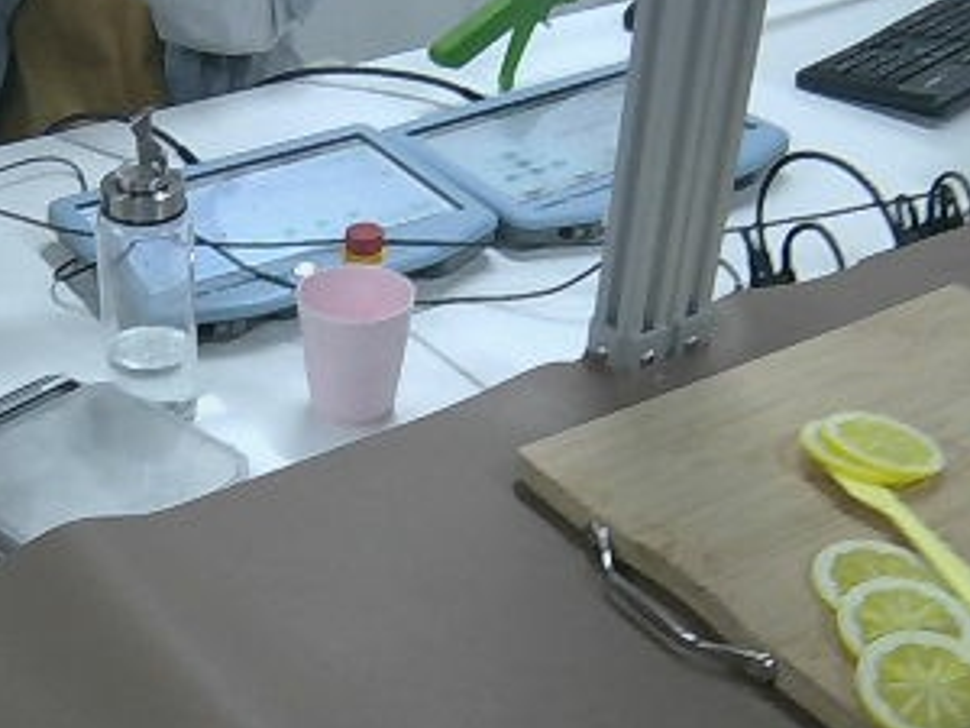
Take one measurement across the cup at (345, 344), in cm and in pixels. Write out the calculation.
True size ≈ 6.3 cm
Edges: (305, 344), (405, 344)
Size in the image = 405 − 305 = 100 px
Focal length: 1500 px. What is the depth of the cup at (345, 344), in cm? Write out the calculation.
Depth = focal length × true size / size in the image = 1500 × 6.3 / 100 = 94.5 cm
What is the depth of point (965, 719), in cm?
58.6
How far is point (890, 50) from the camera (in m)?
1.47
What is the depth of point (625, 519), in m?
0.70
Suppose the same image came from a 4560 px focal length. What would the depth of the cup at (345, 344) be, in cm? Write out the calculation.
Depth = focal length × true size / size in the image = 4560 × 6.3 / 100 = 287.3 cm
